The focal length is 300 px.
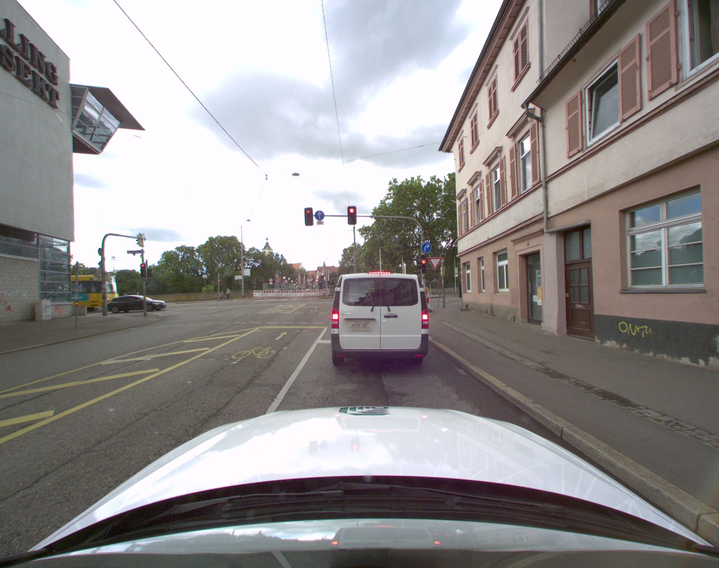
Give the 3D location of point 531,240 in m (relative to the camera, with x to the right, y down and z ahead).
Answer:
(5.88, -1.47, 10.43)

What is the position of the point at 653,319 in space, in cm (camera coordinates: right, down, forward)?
(588, 70, 605)

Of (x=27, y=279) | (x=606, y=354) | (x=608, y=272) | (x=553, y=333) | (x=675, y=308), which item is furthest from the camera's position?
(x=27, y=279)

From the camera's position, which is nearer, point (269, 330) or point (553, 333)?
point (553, 333)

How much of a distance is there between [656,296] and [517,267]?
552 cm

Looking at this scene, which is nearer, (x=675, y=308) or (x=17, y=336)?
(x=675, y=308)

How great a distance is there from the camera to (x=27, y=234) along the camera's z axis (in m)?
16.2

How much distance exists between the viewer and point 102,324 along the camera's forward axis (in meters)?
15.0

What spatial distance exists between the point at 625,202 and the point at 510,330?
468 cm

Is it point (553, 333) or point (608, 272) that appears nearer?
point (608, 272)

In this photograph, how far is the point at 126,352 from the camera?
304 inches

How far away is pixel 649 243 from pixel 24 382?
40.0 feet

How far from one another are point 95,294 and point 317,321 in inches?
1082

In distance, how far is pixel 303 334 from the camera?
1020 cm

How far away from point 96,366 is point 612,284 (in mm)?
11580

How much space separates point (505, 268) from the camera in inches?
517

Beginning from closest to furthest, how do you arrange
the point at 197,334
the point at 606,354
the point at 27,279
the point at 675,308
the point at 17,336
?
the point at 675,308
the point at 606,354
the point at 197,334
the point at 17,336
the point at 27,279

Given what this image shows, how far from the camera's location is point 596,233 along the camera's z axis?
24.6 feet

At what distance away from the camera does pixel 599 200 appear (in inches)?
292

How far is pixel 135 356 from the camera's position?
7277 millimetres

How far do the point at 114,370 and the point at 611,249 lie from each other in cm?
1104

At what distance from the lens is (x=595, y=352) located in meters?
6.65

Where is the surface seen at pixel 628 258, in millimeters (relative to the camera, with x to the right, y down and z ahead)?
(6067, -561, 6854)
